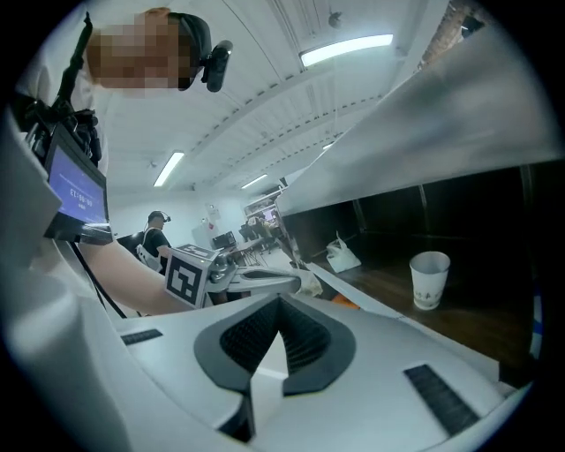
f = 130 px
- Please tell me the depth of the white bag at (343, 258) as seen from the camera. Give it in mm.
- 399 millimeters
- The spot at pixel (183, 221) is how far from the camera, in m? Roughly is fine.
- 3.12 meters
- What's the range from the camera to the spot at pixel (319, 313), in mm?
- 77 millimeters
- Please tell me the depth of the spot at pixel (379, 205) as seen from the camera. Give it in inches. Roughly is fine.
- 21 inches
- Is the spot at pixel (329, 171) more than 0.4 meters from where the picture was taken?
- no
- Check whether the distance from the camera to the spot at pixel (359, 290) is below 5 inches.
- no
